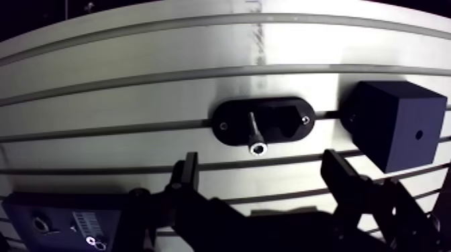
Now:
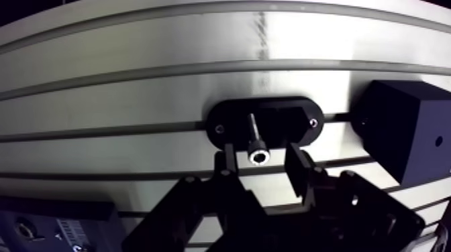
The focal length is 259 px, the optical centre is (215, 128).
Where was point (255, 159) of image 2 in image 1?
[255, 150]
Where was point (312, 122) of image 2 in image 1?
[304, 119]
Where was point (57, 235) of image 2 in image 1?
[72, 227]
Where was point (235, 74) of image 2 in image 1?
[237, 78]
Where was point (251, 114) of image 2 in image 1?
[250, 112]
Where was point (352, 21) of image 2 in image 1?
[339, 29]
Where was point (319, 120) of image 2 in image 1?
[311, 118]
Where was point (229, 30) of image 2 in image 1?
[231, 40]
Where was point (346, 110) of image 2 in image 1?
[336, 108]
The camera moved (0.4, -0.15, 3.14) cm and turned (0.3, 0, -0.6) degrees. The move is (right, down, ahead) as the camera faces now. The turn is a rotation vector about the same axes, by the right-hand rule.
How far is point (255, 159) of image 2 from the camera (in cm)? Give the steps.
Same point in image 1: (255, 150)
Lens distortion: small
With the camera's turn undone = (255, 150) rotated by (-0.3, 0, 0.6) degrees = (255, 152)
Disparity in y = 152 - 159 = -7 px, too small to triangulate
Depth ≈ 18.1 cm
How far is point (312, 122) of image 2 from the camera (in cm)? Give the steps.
Same point in image 1: (304, 119)
Lens distortion: too large to triangulate
Depth ≈ 21.6 cm
